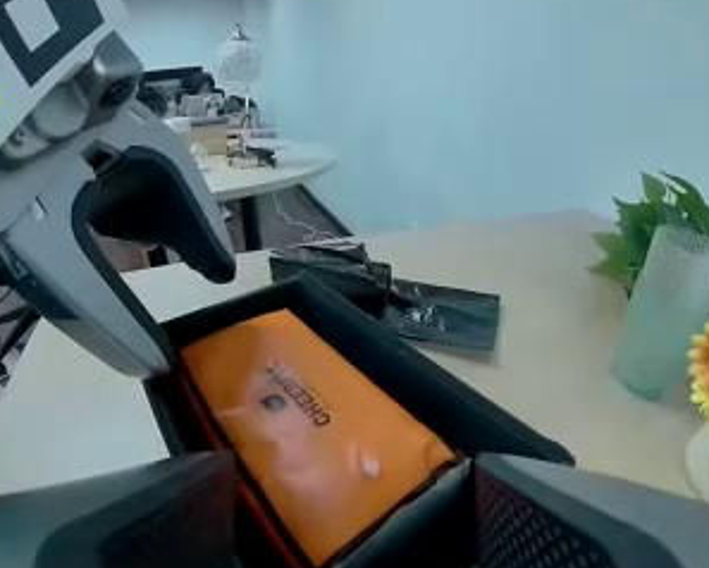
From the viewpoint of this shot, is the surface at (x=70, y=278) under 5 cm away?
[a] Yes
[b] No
b
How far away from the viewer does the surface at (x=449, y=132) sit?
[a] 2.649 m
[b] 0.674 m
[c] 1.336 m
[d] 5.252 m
c
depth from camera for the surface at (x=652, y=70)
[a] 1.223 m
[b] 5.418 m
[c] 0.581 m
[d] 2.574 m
c
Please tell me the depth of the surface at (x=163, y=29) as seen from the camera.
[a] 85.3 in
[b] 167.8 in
b
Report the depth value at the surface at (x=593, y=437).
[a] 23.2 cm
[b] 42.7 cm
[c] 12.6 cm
a
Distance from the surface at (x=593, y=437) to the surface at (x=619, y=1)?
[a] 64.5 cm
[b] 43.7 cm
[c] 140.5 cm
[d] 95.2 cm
d
